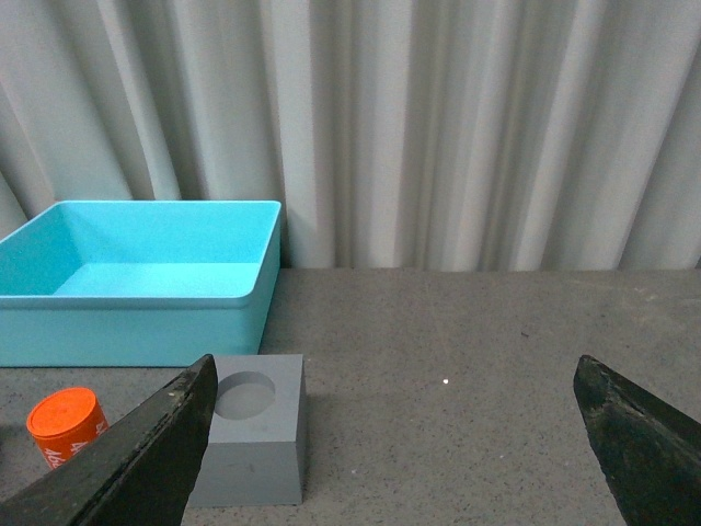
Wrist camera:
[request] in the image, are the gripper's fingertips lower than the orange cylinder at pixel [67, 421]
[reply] No.
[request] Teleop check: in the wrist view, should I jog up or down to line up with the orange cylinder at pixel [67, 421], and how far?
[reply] 16.5 cm down relative to the gripper axis.
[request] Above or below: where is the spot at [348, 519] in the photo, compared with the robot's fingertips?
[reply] In the photo, the spot at [348, 519] is below the robot's fingertips.
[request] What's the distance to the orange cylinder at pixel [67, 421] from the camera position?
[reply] About 29.1 cm.
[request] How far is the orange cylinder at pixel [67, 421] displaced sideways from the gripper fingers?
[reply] 20.0 cm to the left.
